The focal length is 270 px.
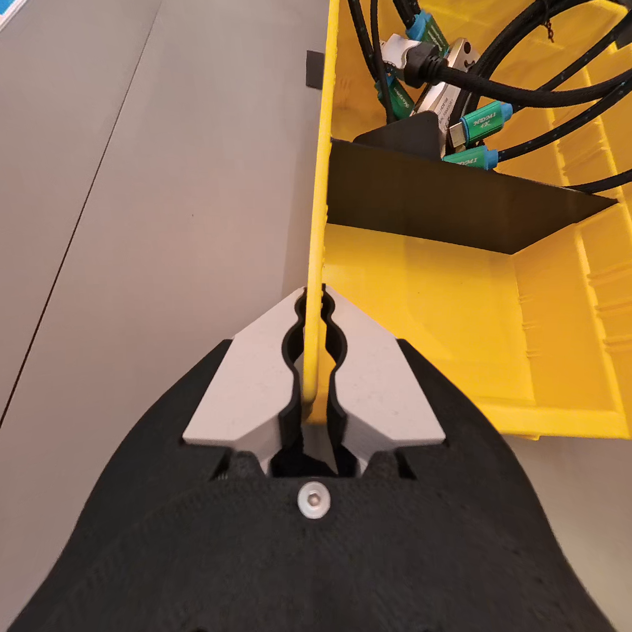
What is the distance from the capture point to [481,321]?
221 mm

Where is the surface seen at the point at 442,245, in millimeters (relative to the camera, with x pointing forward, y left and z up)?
(234, -112, 62)

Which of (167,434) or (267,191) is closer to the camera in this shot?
(167,434)

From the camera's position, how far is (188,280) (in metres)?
0.191

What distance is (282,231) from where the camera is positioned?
213mm

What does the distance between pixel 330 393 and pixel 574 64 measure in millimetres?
272

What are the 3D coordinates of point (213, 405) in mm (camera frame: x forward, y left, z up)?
(71, 28, -24)

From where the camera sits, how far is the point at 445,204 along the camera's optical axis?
189 mm

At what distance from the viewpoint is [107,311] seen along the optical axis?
7.03 inches

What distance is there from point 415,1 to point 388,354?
235 millimetres

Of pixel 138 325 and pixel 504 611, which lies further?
pixel 138 325

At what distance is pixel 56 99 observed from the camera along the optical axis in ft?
0.716

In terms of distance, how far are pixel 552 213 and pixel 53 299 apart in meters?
0.350

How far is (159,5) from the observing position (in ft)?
0.864

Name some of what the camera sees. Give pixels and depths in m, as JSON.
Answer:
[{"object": "yellow bin", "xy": [444, 325], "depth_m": 0.214}]

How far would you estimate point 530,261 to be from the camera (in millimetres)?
226

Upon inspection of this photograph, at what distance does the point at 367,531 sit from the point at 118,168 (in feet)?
0.903

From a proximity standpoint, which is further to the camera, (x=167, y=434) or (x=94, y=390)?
(x=94, y=390)
